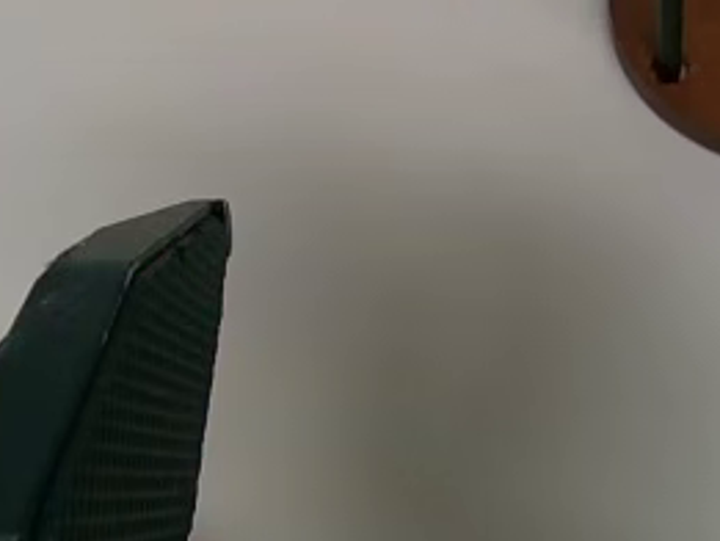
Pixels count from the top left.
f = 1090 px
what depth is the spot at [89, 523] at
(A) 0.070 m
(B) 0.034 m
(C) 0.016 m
(A)
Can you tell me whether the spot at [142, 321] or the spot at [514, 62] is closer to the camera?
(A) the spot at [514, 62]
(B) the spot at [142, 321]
(B)
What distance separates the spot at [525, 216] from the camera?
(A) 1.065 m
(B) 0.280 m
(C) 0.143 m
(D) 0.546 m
(B)
